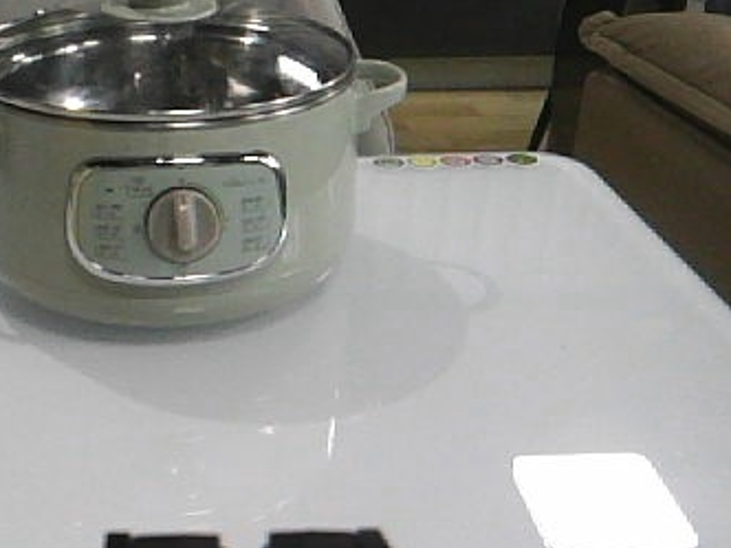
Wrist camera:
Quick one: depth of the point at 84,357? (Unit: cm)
61.4 centimetres.

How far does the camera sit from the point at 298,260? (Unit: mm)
634 millimetres.

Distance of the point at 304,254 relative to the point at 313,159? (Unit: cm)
5.6 centimetres.

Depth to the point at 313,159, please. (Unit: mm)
620 millimetres.

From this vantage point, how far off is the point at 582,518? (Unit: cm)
52.0 centimetres.

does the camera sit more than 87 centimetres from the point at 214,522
Nope.

